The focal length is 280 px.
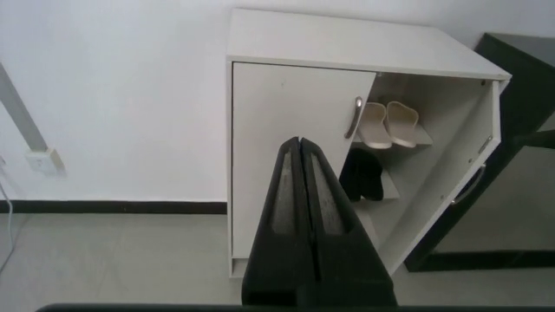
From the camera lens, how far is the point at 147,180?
999mm

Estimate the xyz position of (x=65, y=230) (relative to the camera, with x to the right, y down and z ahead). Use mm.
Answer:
(-766, 259, 1029)

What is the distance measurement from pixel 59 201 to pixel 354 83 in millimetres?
1103

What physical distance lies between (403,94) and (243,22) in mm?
530

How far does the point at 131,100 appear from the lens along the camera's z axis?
79.5 cm

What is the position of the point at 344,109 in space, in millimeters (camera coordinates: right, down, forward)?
(127, -92, 533)

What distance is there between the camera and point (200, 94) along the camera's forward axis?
797mm

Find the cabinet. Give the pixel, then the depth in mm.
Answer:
(286, 113), 522 mm

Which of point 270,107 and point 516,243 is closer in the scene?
point 270,107

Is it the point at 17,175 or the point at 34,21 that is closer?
the point at 34,21

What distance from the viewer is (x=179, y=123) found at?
2.802ft

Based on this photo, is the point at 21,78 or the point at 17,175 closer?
the point at 21,78

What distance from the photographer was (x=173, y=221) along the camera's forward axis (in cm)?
109.5

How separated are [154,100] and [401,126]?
669 millimetres

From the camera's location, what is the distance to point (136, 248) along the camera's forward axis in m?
1.009

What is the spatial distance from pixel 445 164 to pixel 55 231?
1.272 meters

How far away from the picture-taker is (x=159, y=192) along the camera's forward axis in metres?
1.042

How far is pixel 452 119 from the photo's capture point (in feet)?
2.108
